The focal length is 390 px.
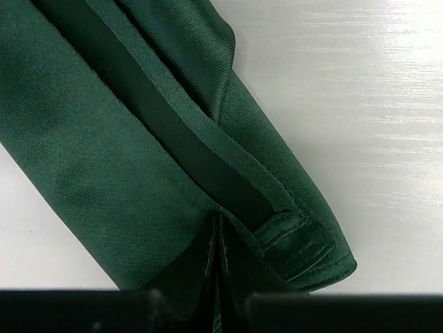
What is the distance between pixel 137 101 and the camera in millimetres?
137

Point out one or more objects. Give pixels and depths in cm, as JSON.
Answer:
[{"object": "napkin", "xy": [104, 127], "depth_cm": 14.2}]

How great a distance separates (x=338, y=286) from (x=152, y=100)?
98mm

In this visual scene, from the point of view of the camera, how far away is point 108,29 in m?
0.133

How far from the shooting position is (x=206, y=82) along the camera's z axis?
0.129 metres

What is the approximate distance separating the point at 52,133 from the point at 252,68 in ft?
0.254

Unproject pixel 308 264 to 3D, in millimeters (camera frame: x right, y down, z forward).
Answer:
(30, 34, 136)

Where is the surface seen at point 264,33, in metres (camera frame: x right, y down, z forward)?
(0.014, -0.043, 0.129)

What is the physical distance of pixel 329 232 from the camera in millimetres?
134

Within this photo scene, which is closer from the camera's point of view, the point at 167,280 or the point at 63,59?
the point at 167,280

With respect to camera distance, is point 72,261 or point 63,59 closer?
point 63,59

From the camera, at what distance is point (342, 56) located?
0.411 ft

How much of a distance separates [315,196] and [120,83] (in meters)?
0.078

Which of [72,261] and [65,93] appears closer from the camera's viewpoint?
[65,93]

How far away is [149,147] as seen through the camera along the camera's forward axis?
141 mm

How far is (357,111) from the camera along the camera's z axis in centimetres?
12.9

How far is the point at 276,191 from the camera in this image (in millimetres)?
132

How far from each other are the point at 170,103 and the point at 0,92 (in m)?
0.066
